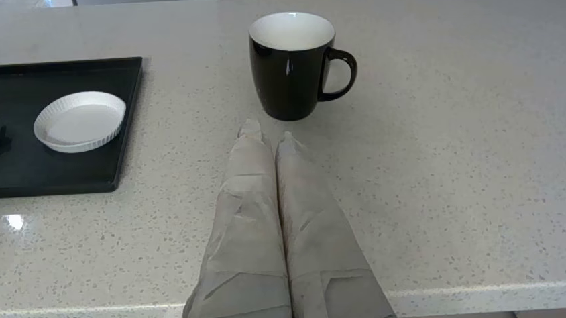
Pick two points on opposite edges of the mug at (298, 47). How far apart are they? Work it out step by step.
Physical size ≈ 10.8 cm
Opposite edges: (290, 12), (314, 108)
Size in pixels = sqrt((314 - 290)^2 + (108 - 12)^2) = 99 px
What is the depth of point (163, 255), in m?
0.367
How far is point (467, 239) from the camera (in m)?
0.373
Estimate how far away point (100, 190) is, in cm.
41.4
